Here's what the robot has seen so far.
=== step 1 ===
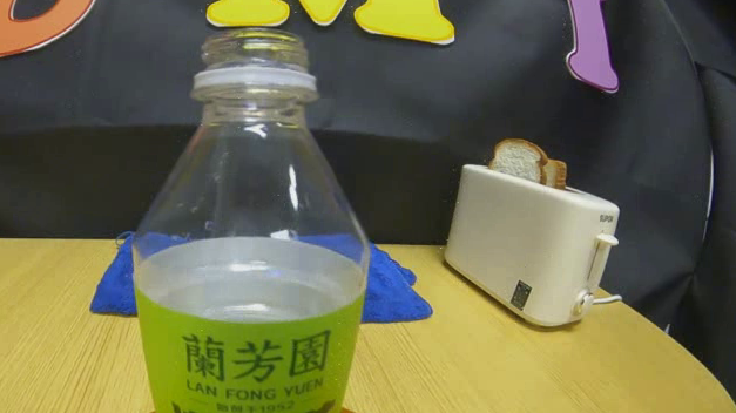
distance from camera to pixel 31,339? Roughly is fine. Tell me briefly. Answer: Pixel 31,339 is at a depth of 169 mm.
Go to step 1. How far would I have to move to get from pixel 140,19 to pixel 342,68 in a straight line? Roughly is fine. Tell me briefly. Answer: Going straight from pixel 140,19 to pixel 342,68 covers 266 mm.
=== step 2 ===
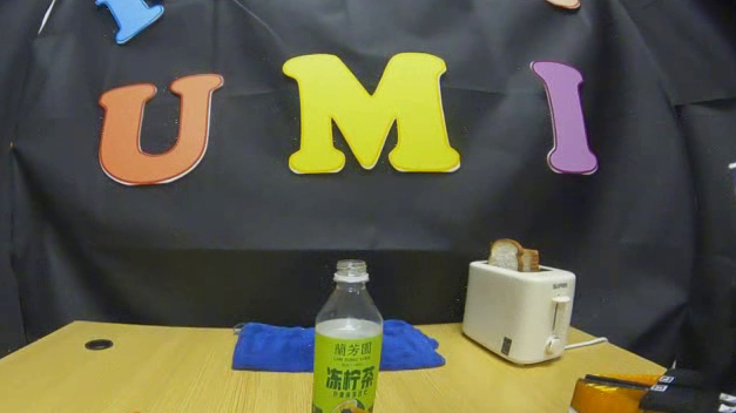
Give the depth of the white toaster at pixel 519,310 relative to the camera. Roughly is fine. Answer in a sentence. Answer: Seen from the camera, the white toaster at pixel 519,310 lies at a depth of 498 mm.
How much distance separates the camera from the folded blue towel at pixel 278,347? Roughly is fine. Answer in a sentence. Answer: The camera is separated from the folded blue towel at pixel 278,347 by 505 mm.
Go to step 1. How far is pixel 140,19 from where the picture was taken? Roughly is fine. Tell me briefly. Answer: In camera coordinates, pixel 140,19 has a depth of 352 mm.
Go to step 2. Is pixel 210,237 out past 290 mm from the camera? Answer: yes
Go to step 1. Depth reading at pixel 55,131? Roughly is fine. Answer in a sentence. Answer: From where the picture was taken, pixel 55,131 is about 335 mm away.
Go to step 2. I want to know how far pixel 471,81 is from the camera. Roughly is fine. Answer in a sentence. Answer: Seen from the camera, pixel 471,81 lies at a depth of 744 mm.
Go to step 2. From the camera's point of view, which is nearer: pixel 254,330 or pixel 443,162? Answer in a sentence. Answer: For pixel 254,330 versus pixel 443,162, closer to the camera is pixel 254,330.
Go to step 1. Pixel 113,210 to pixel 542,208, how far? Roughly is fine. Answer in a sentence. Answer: The real-world distance between pixel 113,210 and pixel 542,208 is approximately 493 mm.
